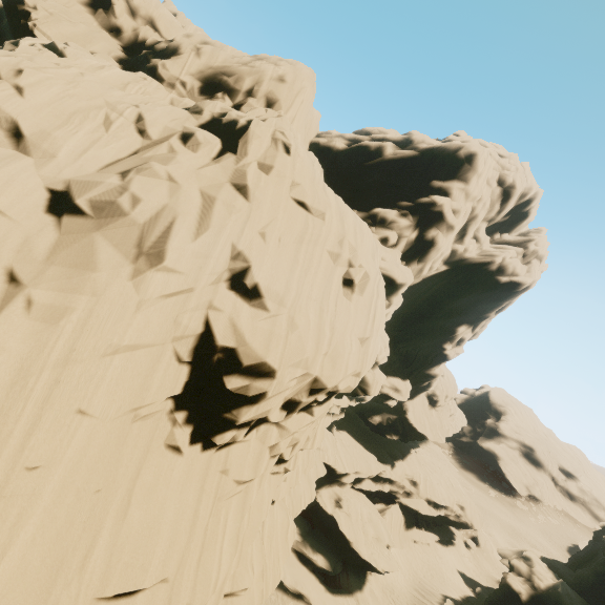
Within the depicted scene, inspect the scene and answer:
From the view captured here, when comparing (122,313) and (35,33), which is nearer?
(122,313)

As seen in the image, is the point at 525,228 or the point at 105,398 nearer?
the point at 105,398

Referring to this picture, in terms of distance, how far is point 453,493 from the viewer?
5130cm

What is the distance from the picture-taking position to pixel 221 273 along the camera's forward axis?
38.3 ft

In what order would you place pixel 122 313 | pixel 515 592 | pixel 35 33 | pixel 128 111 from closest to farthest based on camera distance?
pixel 122 313 < pixel 128 111 < pixel 35 33 < pixel 515 592

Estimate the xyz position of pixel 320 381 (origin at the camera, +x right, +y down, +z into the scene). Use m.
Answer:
(0.74, 3.21, 13.85)

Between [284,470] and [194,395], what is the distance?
25.9ft

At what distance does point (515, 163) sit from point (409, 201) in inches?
589

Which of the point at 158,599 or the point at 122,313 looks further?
the point at 158,599

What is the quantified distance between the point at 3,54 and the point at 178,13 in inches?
1304

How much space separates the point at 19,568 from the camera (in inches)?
285

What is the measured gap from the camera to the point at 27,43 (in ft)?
49.7

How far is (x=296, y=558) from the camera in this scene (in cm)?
3424

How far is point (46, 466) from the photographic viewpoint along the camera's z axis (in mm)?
8057

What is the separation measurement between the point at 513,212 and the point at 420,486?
38.2m

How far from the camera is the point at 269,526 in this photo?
1848 cm

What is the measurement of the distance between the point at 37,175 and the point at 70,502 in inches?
382

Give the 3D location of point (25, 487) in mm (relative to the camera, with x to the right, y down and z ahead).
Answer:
(-6269, 4182, 7509)

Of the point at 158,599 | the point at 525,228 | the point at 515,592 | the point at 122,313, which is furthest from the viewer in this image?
the point at 525,228

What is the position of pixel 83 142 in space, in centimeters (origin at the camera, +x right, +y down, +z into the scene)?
(-794, -582, 1179)

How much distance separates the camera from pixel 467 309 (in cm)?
4014

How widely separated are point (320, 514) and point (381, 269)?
30372mm

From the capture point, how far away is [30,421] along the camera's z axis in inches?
306
